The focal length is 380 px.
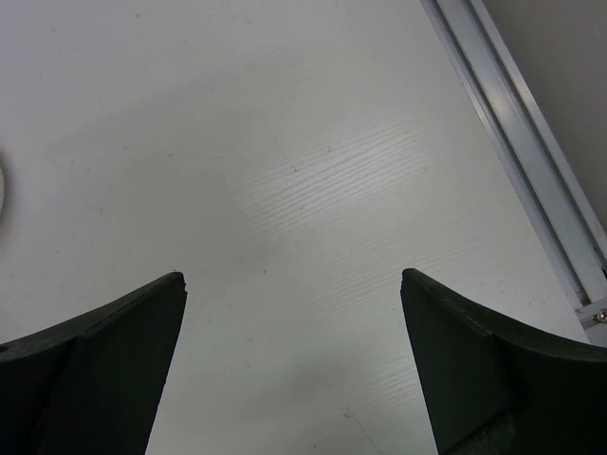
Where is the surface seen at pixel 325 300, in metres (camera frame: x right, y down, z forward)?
(0.019, 0.064, 0.342)

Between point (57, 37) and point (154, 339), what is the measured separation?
0.412m

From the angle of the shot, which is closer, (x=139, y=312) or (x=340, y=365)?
(x=139, y=312)

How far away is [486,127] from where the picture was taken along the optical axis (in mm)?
350

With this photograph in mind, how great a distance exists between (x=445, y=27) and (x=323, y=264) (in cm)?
26.0

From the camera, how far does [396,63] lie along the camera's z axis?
35.9cm

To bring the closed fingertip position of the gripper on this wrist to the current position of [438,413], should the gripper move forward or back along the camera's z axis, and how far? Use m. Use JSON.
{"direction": "back", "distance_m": 0.040}

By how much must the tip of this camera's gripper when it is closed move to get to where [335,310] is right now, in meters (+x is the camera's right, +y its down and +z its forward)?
(0.032, 0.054, 0.192)

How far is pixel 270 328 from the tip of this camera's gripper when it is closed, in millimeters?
208

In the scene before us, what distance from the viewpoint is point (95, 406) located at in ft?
0.283

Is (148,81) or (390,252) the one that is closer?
(390,252)

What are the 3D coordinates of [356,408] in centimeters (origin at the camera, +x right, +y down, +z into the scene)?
(4.5, 15.8, 33.2)

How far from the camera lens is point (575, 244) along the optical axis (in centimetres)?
33.6

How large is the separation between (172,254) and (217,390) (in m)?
0.133

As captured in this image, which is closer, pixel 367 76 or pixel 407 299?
pixel 407 299

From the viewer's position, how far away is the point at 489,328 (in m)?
0.086

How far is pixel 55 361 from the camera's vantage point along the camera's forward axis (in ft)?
0.238

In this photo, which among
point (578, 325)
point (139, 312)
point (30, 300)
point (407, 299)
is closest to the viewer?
point (139, 312)

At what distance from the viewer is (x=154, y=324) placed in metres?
0.119

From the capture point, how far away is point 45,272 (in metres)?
0.363

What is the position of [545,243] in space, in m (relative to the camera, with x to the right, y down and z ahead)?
(0.217, 0.012, 0.336)

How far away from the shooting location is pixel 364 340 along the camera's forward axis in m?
0.337

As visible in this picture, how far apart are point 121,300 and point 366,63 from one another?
1.080 ft

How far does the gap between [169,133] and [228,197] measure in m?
0.089

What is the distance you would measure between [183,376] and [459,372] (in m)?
0.310

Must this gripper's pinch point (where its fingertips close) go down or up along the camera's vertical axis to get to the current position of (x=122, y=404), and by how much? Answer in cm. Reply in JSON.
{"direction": "down", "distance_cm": 2.7}

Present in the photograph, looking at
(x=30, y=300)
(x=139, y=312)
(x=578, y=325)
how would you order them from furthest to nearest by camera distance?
(x=30, y=300), (x=578, y=325), (x=139, y=312)
